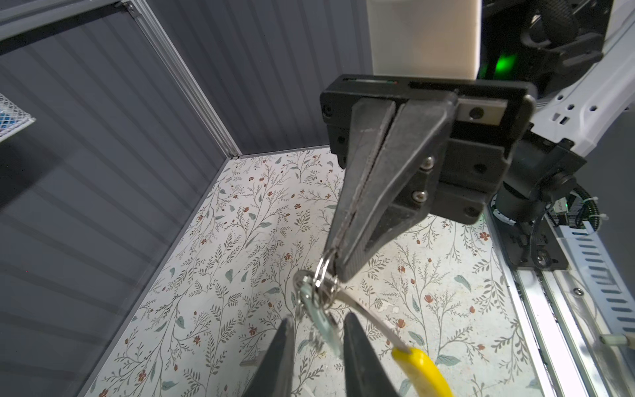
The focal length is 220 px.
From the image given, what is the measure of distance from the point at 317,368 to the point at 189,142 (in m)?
0.667

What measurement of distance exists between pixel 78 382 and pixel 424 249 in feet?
2.320

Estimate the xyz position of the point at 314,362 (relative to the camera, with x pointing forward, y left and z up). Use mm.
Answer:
(339, 5, -233)

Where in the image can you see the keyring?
(417, 366)

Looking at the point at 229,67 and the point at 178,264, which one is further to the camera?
the point at 229,67

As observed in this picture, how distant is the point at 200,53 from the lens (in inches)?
24.11

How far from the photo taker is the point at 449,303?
33.7 centimetres

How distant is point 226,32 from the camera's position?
0.561 m

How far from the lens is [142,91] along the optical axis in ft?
1.847

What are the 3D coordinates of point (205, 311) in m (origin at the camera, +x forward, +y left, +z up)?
(0.447, 0.224, -0.211)

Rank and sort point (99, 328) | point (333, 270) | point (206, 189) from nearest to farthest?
point (333, 270)
point (99, 328)
point (206, 189)

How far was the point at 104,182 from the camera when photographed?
48.5 centimetres

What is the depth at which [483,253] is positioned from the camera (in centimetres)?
36.6

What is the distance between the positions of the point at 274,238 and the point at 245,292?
0.120 metres

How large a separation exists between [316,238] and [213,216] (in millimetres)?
322

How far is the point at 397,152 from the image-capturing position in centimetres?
9.5

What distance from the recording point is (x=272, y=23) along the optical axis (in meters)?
0.525

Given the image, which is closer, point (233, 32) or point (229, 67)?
point (233, 32)
